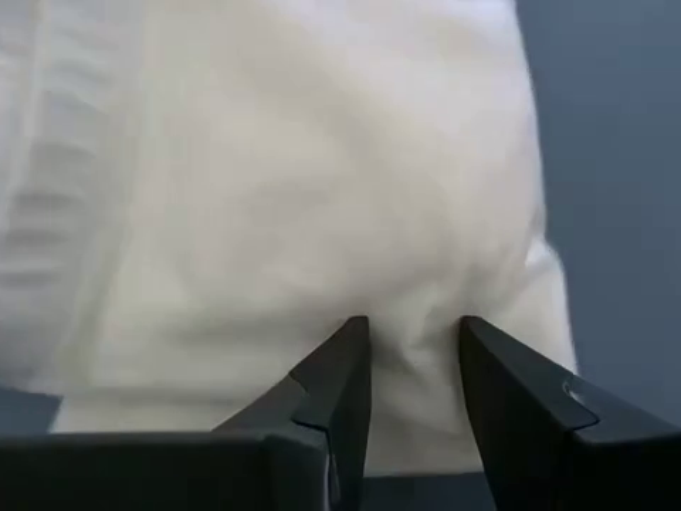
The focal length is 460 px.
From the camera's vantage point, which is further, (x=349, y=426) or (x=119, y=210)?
(x=119, y=210)

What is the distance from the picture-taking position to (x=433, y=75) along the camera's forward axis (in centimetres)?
12.1

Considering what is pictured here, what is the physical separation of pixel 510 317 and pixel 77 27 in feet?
0.482

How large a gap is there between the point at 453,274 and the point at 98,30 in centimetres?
12.5

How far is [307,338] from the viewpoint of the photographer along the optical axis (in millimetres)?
113

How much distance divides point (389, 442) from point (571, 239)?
0.268ft

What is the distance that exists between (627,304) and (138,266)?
5.29 inches

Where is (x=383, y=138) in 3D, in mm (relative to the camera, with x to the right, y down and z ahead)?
(11, -29, 114)

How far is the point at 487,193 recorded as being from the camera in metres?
0.112

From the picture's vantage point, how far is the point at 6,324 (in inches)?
4.68

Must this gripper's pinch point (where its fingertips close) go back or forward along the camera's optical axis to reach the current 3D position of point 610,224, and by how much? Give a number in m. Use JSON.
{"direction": "forward", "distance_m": 0.030}

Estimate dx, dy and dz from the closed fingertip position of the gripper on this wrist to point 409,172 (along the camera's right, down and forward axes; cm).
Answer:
(-0.1, -4.0, 0.3)

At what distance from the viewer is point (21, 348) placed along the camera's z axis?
4.74 inches

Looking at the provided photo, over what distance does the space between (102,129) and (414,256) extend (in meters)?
0.094

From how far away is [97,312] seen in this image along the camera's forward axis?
12.2 centimetres

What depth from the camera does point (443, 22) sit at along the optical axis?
4.92 inches

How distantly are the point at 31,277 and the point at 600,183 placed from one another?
169 millimetres

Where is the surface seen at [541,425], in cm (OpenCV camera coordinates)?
(2.8, 2.4, 6.3)

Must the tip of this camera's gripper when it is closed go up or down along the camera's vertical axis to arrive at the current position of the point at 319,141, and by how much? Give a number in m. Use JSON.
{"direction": "up", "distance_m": 0.049}

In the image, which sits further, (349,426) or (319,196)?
(319,196)

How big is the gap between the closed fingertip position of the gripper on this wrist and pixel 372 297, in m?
0.015

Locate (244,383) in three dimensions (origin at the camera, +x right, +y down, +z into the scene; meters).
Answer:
(-0.023, 0.031, 0.112)

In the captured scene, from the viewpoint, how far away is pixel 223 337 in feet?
0.372

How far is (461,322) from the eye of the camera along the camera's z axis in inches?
4.04

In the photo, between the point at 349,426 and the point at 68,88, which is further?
the point at 68,88
